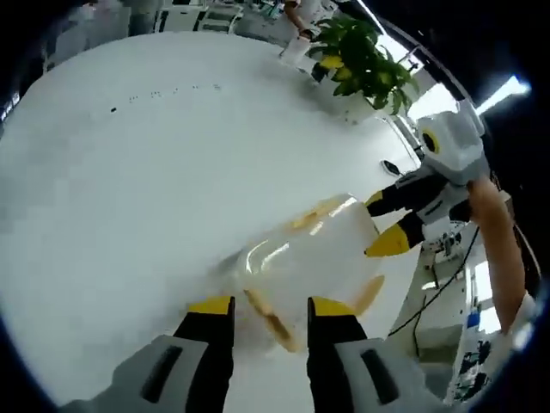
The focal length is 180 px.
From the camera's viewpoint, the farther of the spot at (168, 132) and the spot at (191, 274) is the spot at (168, 132).
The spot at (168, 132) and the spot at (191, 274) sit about 19.4 centimeters from each other.
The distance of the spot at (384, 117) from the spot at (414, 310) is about 215.4 centimeters.
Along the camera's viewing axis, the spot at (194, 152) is 21.9 centimeters out.
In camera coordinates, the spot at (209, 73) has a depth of 31.1 centimeters.
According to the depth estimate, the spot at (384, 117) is 103.8 centimeters from the camera.
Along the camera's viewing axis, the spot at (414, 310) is 146.8 centimeters out.
